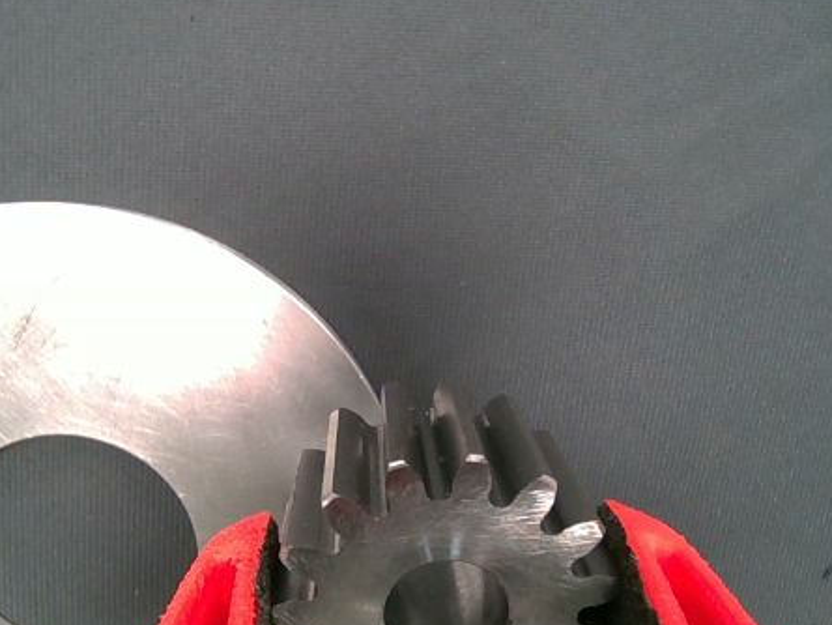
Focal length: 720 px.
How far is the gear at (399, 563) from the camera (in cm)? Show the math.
True size ≈ 3.9 cm
Edges: (282, 553), (613, 583)
Size in pixels = √((613 − 282)² + (583 − 553)²) = 332 px
Distance from the camera = focal length × true size ÷ size in pixels = 720 × 3.9 ÷ 332 = 8.5 cm
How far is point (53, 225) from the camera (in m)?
0.129
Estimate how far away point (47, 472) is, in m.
0.144
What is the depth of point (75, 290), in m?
0.131
